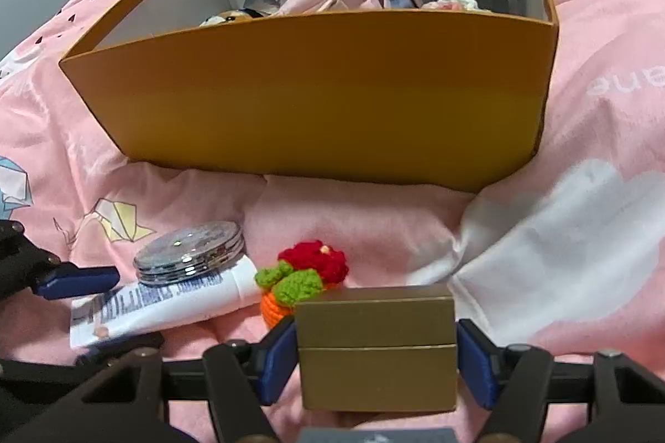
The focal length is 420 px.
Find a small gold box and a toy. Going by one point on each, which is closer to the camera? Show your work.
Small gold box: pixel (374, 349), depth ≈ 13.3 cm
Toy: pixel (309, 267), depth ≈ 20.6 cm
Compare the depths: 13.3 < 20.6
Closer: small gold box
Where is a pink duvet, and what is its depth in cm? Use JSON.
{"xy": [663, 229], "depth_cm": 15.5}
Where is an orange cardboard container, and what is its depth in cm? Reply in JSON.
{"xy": [396, 95], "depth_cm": 18.9}
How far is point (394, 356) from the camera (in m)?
0.13
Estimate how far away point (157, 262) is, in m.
0.21
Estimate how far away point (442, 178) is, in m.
0.23
